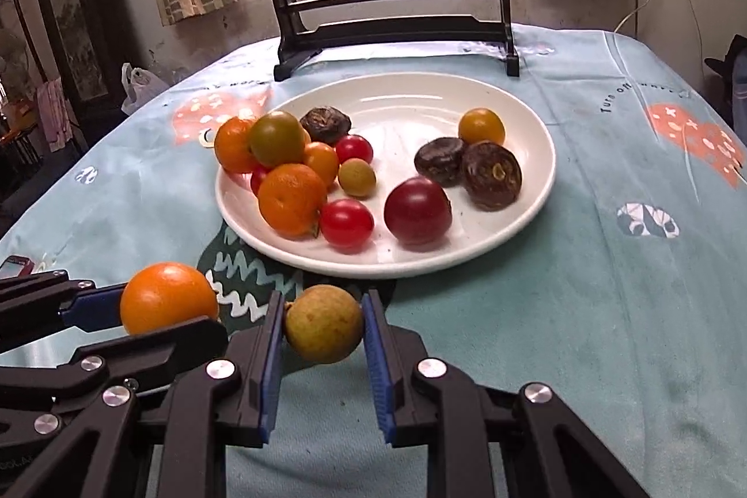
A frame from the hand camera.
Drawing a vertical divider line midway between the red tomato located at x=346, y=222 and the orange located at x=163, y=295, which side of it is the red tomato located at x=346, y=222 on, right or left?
Right.

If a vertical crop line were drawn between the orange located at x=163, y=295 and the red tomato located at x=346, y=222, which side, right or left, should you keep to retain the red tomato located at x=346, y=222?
Right.

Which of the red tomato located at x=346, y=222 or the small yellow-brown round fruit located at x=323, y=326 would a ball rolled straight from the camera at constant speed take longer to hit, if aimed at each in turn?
The red tomato.

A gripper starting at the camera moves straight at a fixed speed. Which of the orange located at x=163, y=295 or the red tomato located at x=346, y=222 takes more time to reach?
The red tomato.

